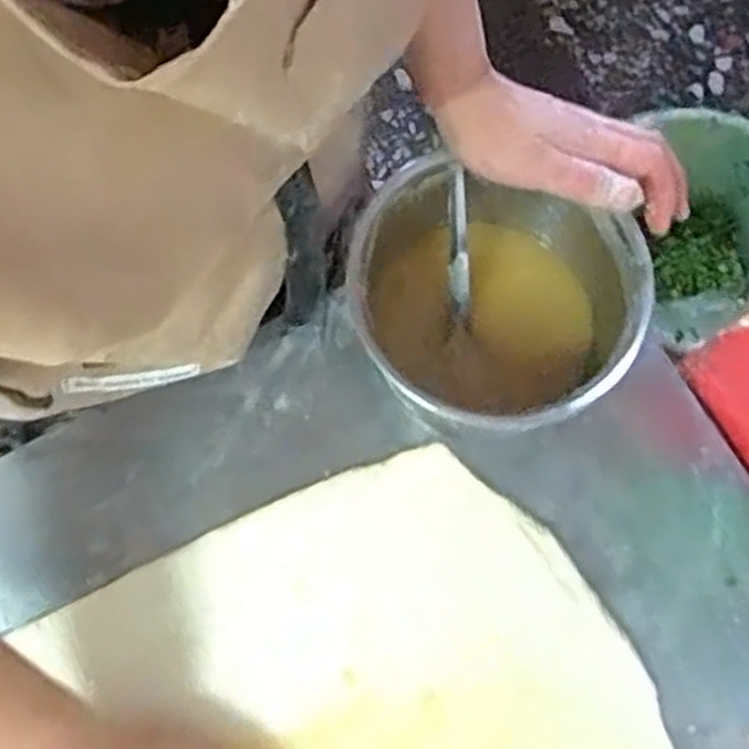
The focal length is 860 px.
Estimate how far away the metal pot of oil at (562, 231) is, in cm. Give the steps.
Opposite edges: (344, 291), (653, 291)
Physical span ≈ 18.0 cm
Span in pixels = 653 − 344 = 309 px
Depth = focal length × physical span / span in pixels = 860 × 18.0 / 309 = 50.1 cm
